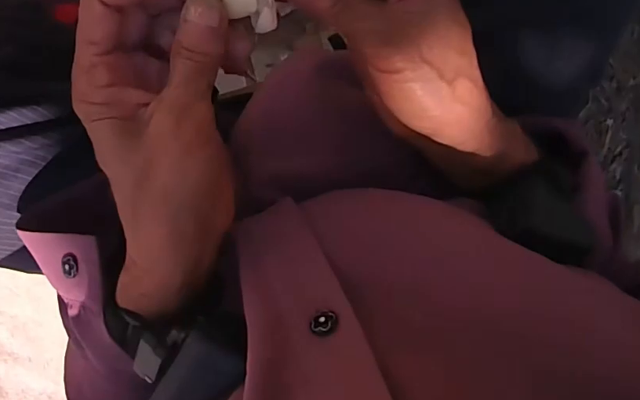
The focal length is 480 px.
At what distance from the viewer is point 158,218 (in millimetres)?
190

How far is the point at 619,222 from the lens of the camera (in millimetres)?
294

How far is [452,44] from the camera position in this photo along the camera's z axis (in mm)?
200

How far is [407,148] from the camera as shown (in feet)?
0.847

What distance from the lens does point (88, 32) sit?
0.172m

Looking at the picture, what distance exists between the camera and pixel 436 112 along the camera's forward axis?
0.684ft

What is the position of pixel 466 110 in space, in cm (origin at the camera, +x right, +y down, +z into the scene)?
(6.8, -3.9, 21.1)

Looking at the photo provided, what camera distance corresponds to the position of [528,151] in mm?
240

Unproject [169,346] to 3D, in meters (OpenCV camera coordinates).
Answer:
(-0.067, 0.070, 0.210)

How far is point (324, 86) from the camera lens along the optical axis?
0.299 metres

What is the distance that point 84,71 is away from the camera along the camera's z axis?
0.177m
